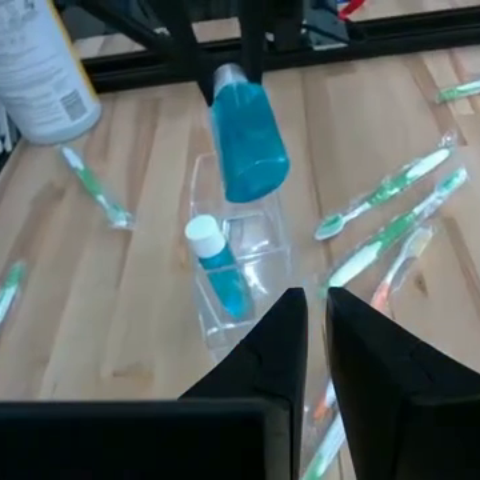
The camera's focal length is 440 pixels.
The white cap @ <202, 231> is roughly 2.1 centimetres across.
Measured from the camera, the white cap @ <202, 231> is 29.0 centimetres away.
